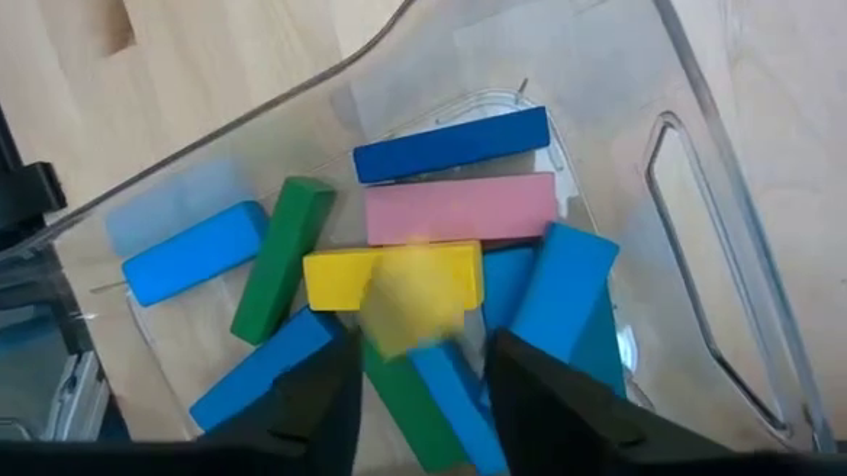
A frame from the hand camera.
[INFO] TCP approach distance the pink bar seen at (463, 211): 8 centimeters
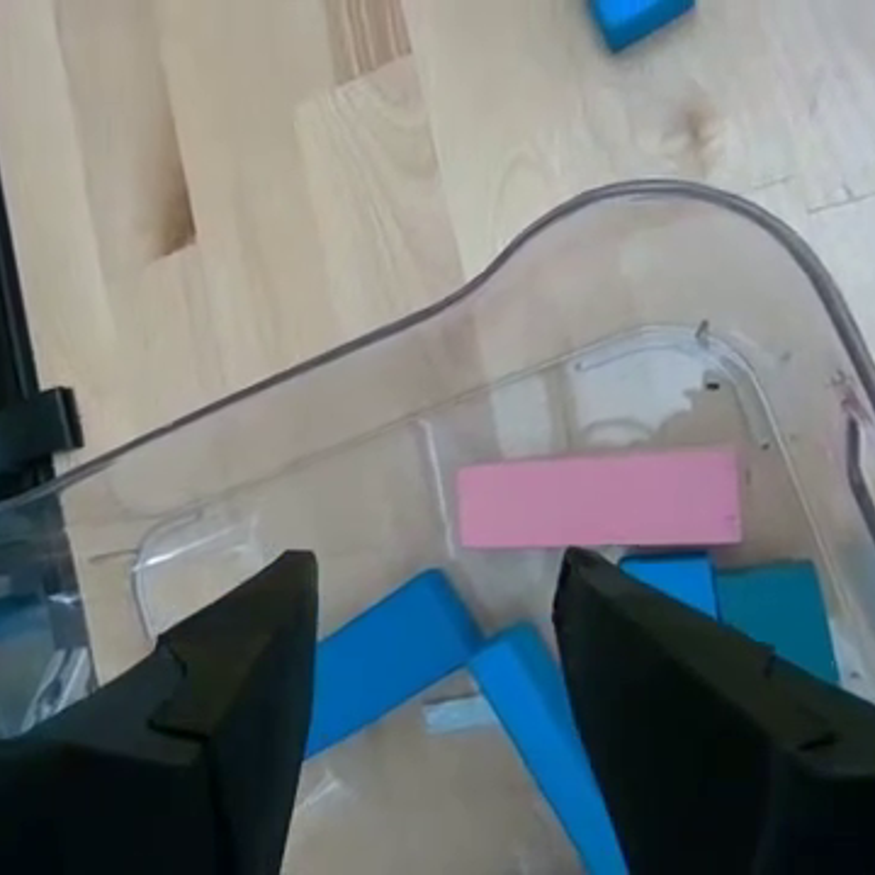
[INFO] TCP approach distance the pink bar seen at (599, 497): 10 centimeters
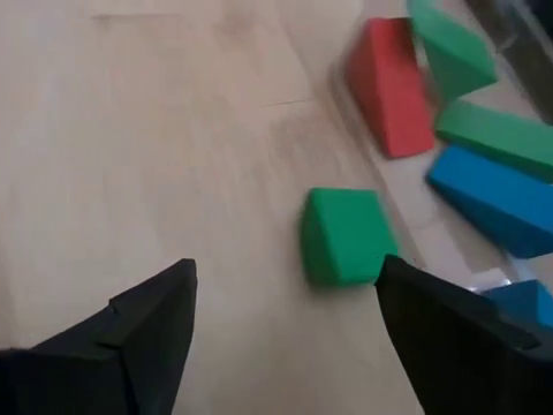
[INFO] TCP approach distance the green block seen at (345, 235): 3 centimeters
